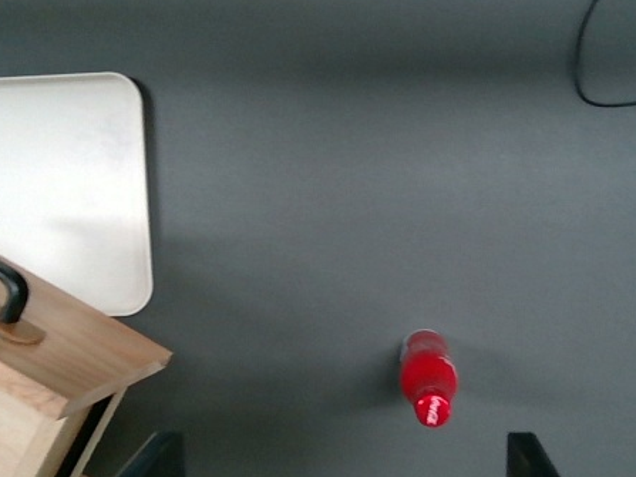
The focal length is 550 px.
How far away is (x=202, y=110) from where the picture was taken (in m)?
0.625

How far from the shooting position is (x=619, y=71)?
564 millimetres

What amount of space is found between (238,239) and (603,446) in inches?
18.59

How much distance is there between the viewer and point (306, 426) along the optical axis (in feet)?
2.040

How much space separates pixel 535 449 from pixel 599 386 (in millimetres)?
537

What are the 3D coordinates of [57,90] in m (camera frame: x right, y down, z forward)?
(-0.288, -0.164, 0.644)

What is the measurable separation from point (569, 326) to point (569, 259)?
2.93 inches

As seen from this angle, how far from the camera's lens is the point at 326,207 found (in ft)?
2.003

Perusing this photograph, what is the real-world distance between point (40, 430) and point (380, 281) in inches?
14.03

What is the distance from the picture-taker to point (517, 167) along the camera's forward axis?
58.2 cm

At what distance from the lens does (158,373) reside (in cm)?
64.1

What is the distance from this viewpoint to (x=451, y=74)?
0.588m

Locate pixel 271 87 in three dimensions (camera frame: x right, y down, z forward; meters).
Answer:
(-0.050, -0.165, 0.614)

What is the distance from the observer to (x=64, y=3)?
641mm

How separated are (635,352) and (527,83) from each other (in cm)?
32.0

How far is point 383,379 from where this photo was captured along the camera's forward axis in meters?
0.609

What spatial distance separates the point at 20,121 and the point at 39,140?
0.029 meters

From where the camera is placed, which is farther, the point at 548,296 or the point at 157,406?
the point at 157,406

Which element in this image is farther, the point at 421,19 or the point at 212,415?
the point at 212,415

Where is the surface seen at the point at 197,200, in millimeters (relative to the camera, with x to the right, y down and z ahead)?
(-133, -42, 629)

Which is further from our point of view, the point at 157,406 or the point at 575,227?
the point at 157,406
